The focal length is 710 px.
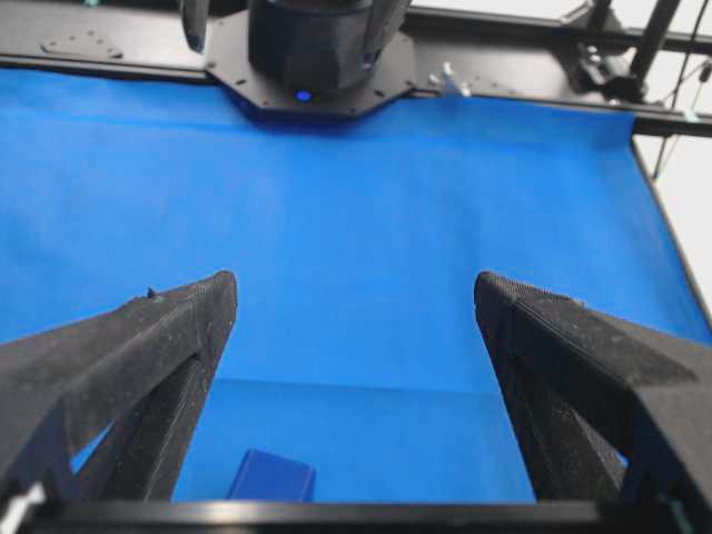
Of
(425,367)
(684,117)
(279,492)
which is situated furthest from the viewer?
(684,117)

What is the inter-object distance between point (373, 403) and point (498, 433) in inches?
3.30

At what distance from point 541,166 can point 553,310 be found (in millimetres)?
550

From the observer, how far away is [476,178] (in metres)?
0.627

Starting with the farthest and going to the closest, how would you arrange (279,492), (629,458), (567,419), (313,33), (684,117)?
(684,117)
(313,33)
(279,492)
(567,419)
(629,458)

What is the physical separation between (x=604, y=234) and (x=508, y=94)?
19.9 centimetres

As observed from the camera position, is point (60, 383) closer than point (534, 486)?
Yes

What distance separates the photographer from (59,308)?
1.591 ft

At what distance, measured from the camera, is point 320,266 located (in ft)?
1.767

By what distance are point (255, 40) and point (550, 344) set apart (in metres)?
0.585

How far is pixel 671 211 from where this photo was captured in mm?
627

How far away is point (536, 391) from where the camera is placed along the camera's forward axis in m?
0.136

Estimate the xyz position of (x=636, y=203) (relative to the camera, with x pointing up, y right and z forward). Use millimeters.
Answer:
(53, 260, 629)

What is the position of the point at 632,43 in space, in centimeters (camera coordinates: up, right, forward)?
(25.4, 33.4, 81.8)

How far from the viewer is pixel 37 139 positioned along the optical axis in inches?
23.61

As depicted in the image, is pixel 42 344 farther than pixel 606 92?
No

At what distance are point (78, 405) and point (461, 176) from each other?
21.99 inches

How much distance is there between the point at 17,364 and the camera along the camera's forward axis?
0.332 feet

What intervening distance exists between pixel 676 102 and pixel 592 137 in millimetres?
143

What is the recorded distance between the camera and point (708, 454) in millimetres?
86

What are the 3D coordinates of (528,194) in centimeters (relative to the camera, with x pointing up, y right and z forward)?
(6.0, 16.2, 62.0)

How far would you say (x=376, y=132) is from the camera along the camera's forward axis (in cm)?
65.1

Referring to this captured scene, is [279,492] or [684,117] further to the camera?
[684,117]
